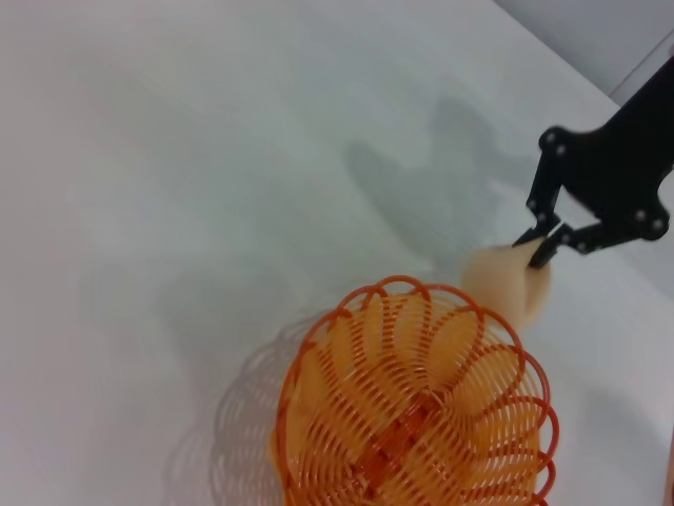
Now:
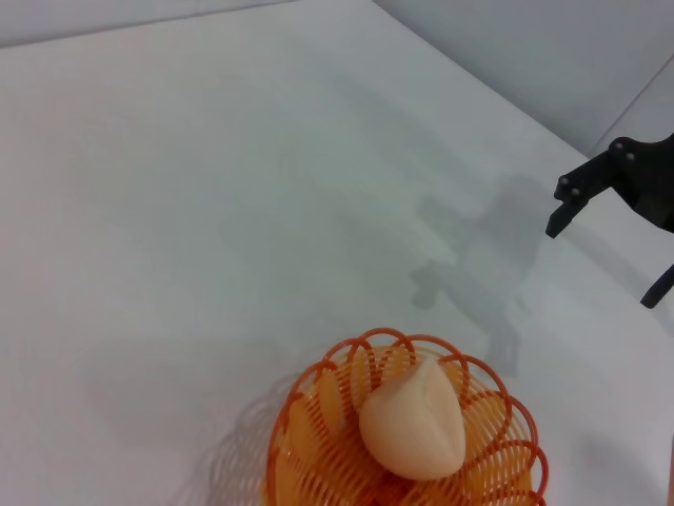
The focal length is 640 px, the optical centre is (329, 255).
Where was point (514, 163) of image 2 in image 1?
[533, 101]
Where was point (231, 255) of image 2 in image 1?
[238, 192]
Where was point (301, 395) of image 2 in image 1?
[314, 345]
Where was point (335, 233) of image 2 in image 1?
[346, 171]
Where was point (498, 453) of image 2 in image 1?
[507, 408]
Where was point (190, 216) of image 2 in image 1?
[195, 148]
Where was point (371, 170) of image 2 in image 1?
[385, 103]
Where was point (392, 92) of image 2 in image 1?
[409, 17]
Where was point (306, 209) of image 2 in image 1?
[317, 144]
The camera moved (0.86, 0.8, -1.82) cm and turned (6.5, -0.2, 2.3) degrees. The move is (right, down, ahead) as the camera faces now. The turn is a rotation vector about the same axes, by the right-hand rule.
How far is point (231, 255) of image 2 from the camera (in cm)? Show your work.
In image 1: (238, 192)
Lens distortion: small
Without the rotation = (238, 192) rotated by (-6.5, 0.2, -2.3) degrees = (240, 268)
Parallax in y = 268 - 255 = 13 px
Pixels from centre = 268 - 255 = 13 px
Depth = (focal length × move down - pixels from centre × move ahead) / parallax = (640 × 0.8 - 13 × (-1.82)) / 13 = (512 - (-23.66)) / 13 = 535.66 / 13 = 41.2 cm
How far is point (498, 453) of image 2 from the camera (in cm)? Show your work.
In image 1: (507, 408)
Lens distortion: small
Without the rotation = (507, 408) rotated by (-6.5, 0.2, -2.3) degrees = (523, 480)
Parallax in y = 480 - 453 = 27 px
Pixels from centre = 480 - 255 = 225 px
Depth = (focal length × move down - pixels from centre × move ahead) / parallax = (640 × 0.8 - 225 × (-1.82)) / 27 = (512 - (-409.5)) / 27 = 921.5 / 27 = 34.1 cm
